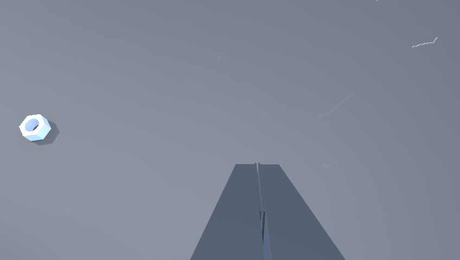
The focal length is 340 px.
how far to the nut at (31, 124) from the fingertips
186 mm in a straight line.

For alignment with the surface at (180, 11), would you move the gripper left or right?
The surface at (180, 11)? left.

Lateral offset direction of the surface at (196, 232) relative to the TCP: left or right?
Looks like left.

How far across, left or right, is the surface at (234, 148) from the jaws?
Roughly 9 mm to the left for the surface at (234, 148).

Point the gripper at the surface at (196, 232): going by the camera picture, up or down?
Go down to aim at the surface at (196, 232).

